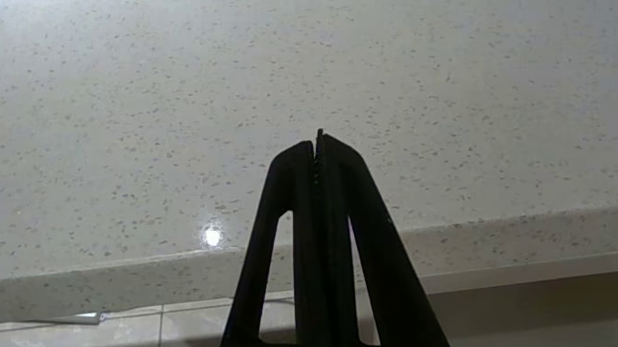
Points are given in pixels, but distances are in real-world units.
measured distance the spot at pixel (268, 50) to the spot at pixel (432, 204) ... 0.20 meters
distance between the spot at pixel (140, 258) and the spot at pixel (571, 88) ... 0.29 meters
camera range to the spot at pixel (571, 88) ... 0.39 meters
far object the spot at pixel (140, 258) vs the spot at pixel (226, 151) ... The spot at pixel (226, 151)
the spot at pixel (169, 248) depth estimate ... 0.31 meters
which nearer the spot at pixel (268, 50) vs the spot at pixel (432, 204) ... The spot at pixel (432, 204)
